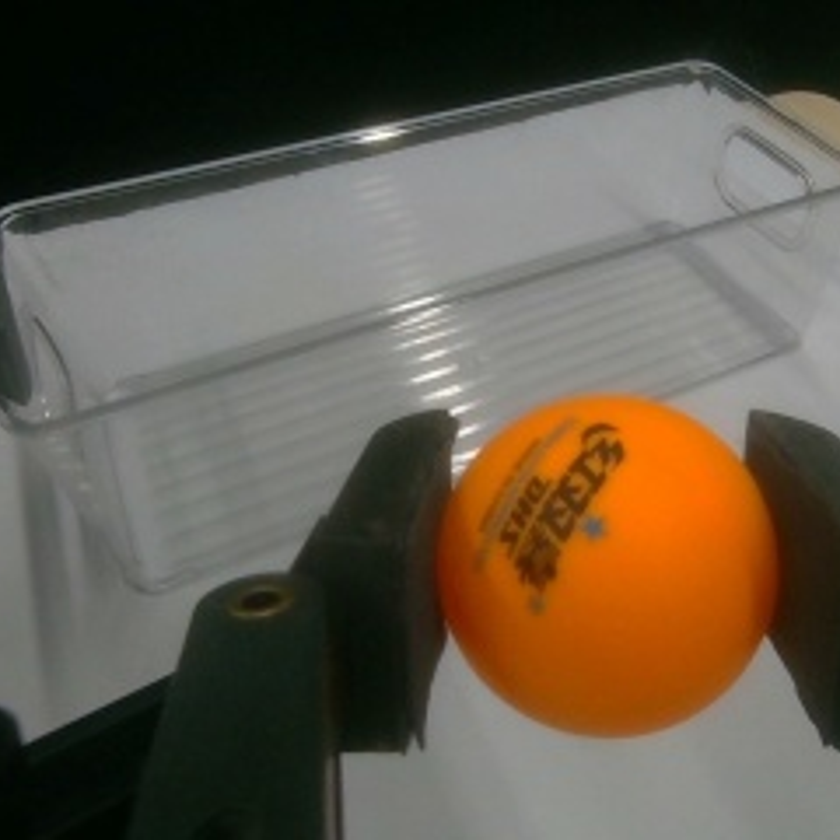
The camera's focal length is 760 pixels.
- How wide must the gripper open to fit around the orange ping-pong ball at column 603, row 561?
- About 3.5 cm.
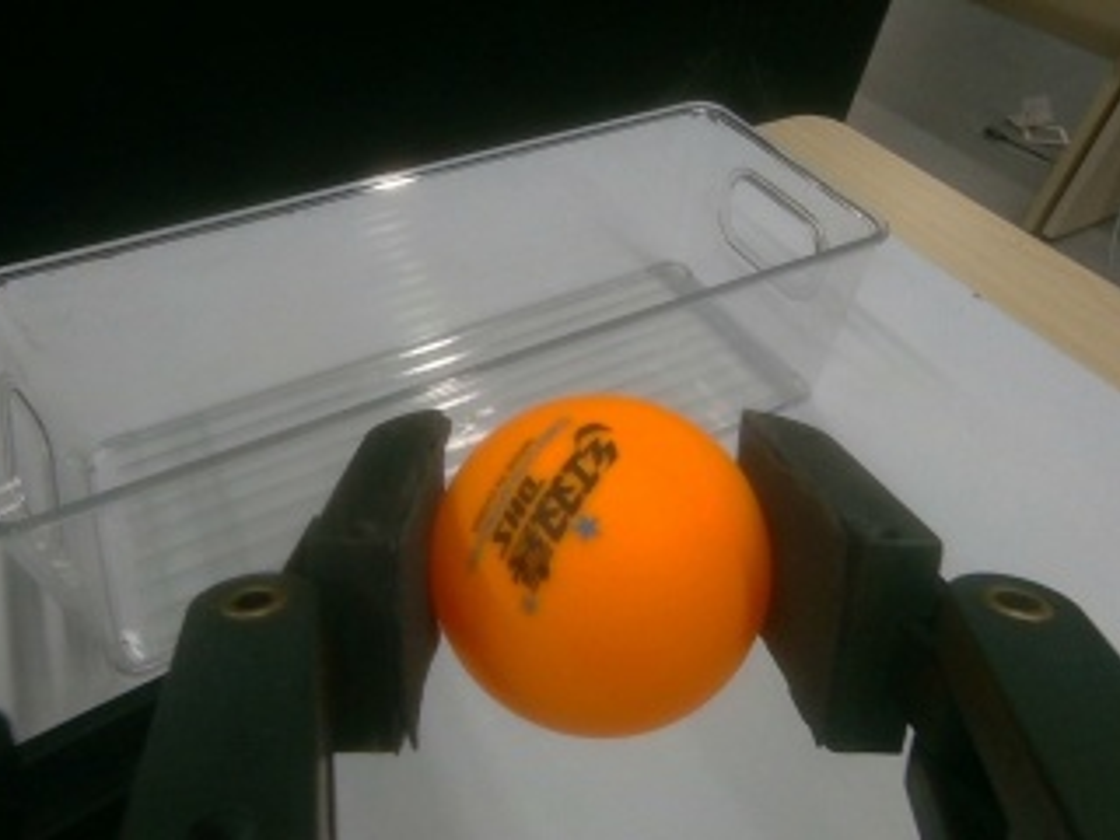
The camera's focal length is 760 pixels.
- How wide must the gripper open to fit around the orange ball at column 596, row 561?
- About 3.6 cm.
